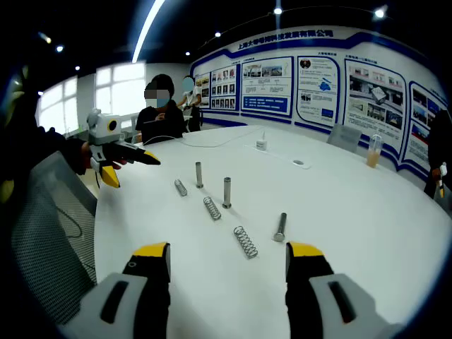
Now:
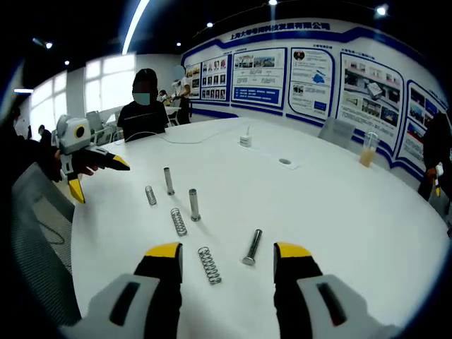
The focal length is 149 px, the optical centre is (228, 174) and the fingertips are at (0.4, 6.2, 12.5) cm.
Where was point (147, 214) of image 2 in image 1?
[178, 204]
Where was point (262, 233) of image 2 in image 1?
[286, 216]
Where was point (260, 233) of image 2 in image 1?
[285, 216]
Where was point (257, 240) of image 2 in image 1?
[284, 221]
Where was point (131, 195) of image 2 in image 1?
[159, 188]
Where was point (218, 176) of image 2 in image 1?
[241, 173]
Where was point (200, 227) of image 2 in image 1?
[231, 213]
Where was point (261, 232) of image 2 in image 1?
[286, 215]
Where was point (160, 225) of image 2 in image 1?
[193, 213]
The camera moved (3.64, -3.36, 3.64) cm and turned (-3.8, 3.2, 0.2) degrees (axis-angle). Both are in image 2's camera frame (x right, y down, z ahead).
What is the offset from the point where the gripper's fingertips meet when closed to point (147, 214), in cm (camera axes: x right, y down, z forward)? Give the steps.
Same point in image 1: (178, 204)
Lens distortion: too large to triangulate
Estimated depth ~ 23.5 cm
Right of the camera ~ -14.7 cm
Down from the camera ~ 7.2 cm
Offset = (right, down, depth) - fingertips = (-14.7, 7.2, 23.5) - (0.4, 6.2, 12.5) = (-15.1, 1.0, 11.0) cm
Between the fingers? no
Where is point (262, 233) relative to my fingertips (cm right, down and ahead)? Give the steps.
Same point in image 1: (286, 216)
Lens distortion: small
With the camera's turn undone = (286, 216) rotated by (3.8, -3.2, -0.2) degrees = (276, 205)
Parallax in y = 205 - 233 = -28 px
Pixels from centre = 205 - 174 = 31 px
Depth = (focal length * move down - pixels from centre * move ahead) / parallax = (149 * (-3.36) - 31 * 3.64) / (-28) = (-500.64 - 112.84) / (-28) = -613.48 / (-28) = 21.9 cm
Right of the camera ~ 5.4 cm
Down from the camera ~ 9.4 cm
Offset = (right, down, depth) - fingertips = (5.4, 9.4, 21.9) - (0.4, 6.2, 12.5) = (5.0, 3.2, 9.4) cm
Between the fingers? no
